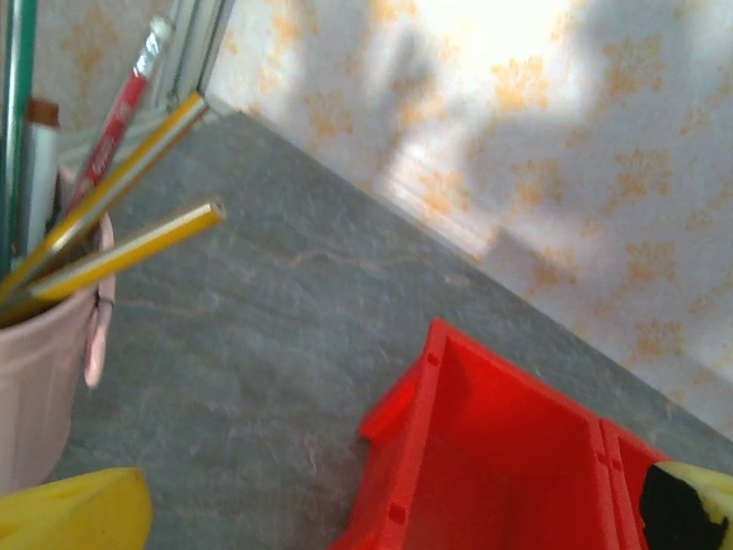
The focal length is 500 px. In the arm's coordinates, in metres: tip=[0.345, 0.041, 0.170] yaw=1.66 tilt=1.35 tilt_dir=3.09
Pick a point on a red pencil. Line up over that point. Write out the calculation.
Red pencil: at (122, 111)
Where the gripper would land: below the picture
Error right in the picture ~ -0.090 m
Error up in the picture ~ 0.112 m
Picture right, in the arm's axes = (cos(yaw), sin(yaw)) = (cos(1.66), sin(1.66)) = (-0.089, 0.996)
Picture up, in the arm's axes = (-sin(yaw), cos(yaw)) = (-0.996, -0.089)
Move = error right * picture right + error up * picture up = -0.090 * (-0.089, 0.996) + 0.112 * (-0.996, -0.089) = (-0.104, -0.100) m
Target = tip + move = (0.345, 0.041) + (-0.104, -0.100) = (0.241, -0.059) m
Length of the move = sqrt((-0.104)**2 + (-0.100)**2) = 0.144 m
Lined up before moving (within 0.02 m)? 0.144 >= 0.02, so no
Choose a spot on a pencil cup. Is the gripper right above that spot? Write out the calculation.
Pencil cup: at (38, 356)
Where the gripper would land: below the picture
Error right in the picture ~ -0.080 m
Error up in the picture ~ 0.051 m
Picture right, in the arm's axes = (cos(yaw), sin(yaw)) = (cos(1.66), sin(1.66)) = (-0.089, 0.996)
Picture up, in the arm's axes = (-sin(yaw), cos(yaw)) = (-0.996, -0.089)
Move = error right * picture right + error up * picture up = -0.080 * (-0.089, 0.996) + 0.051 * (-0.996, -0.089) = (-0.044, -0.084) m
Target = tip + move = (0.345, 0.041) + (-0.044, -0.084) = (0.301, -0.043) m
Length of the move = sqrt((-0.044)**2 + (-0.084)**2) = 0.095 m
Lined up (within 0.02 m)? 0.095 >= 0.02, so no
